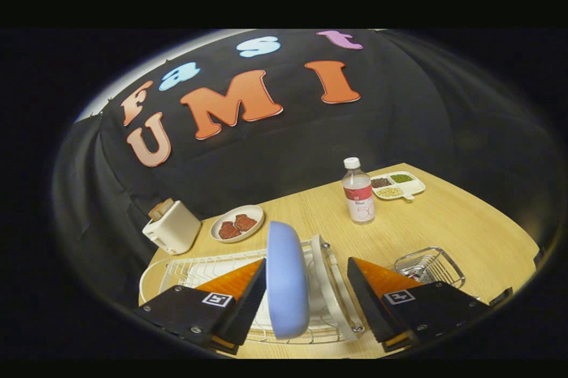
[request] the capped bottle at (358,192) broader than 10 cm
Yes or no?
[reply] no
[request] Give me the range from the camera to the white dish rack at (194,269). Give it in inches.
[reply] From the viewpoint of this photo, the white dish rack at (194,269) is 14.7 in away.
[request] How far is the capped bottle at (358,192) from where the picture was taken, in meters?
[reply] Looking through the camera, the capped bottle at (358,192) is about 0.333 m away.
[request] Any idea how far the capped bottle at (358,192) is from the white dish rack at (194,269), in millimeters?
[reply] The distance separating the capped bottle at (358,192) and the white dish rack at (194,269) is roughly 456 mm.
